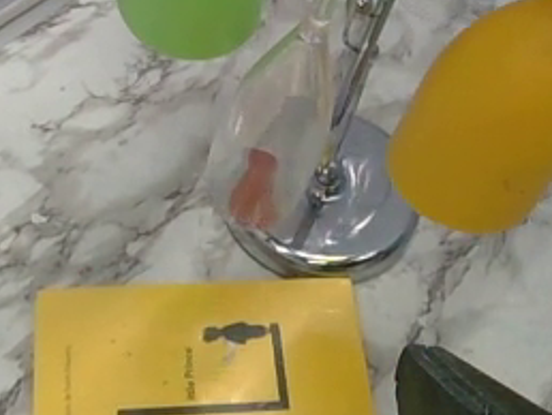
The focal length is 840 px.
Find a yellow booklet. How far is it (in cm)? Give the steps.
Location: (212, 390)
Opposite edges: (35, 402), (369, 383)
Span in the image = √((369 - 35)² + (402 - 383)²) = 335 px
Real span ≈ 21.4 cm
Distance from the camera = focal length · real span / span in the image = 840 · 21.4 / 335 = 53.7 cm
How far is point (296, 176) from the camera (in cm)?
45.4
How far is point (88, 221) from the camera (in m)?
0.609
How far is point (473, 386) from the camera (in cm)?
11.9
